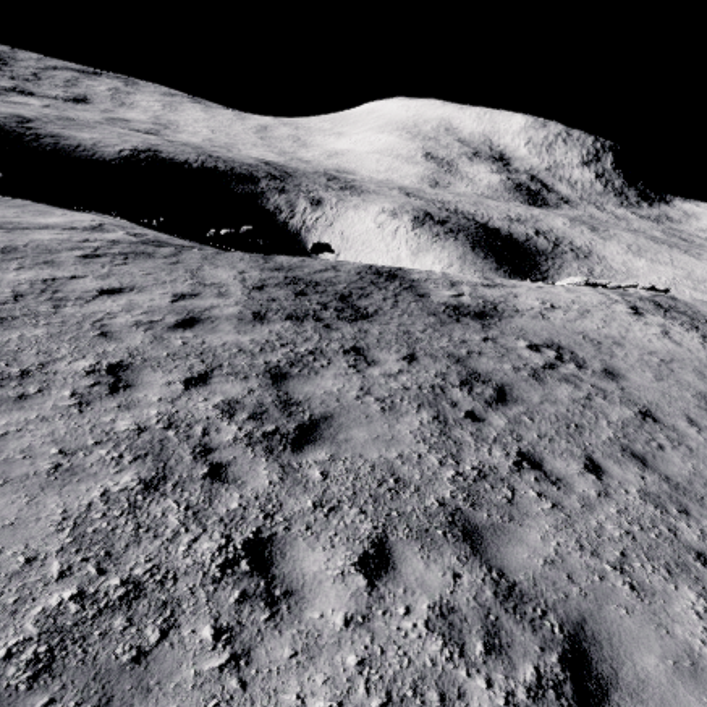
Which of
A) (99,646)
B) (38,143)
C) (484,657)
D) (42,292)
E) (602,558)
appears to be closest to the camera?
(99,646)

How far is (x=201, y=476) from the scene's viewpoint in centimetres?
551

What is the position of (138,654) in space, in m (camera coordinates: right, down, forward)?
(-1.41, 2.01, 3.47)

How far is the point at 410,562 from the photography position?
4656mm

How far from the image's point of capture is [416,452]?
263 inches

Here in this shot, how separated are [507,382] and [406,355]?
2.04m

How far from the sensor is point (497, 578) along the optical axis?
4615 millimetres

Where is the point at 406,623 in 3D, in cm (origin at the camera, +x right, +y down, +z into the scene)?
(43, 218, 396)

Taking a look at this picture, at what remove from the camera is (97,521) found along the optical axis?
4672 millimetres

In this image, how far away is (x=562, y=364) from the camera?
11.6m

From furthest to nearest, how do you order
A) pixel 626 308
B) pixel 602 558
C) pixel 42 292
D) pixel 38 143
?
1. pixel 38 143
2. pixel 626 308
3. pixel 42 292
4. pixel 602 558

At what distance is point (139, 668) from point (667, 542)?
556cm

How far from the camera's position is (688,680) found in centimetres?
371

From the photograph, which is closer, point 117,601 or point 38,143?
point 117,601

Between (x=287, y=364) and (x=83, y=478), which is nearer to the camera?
(x=83, y=478)

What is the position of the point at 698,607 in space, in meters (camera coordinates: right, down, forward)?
(3.45, 2.54, 4.58)

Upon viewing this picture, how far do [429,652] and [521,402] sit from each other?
5.96 m

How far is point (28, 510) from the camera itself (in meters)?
4.66

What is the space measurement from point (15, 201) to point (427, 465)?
16926 millimetres

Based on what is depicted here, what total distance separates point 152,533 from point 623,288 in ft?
108

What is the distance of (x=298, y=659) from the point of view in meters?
3.55

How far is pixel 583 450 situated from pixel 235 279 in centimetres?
915

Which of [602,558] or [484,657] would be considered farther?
[602,558]
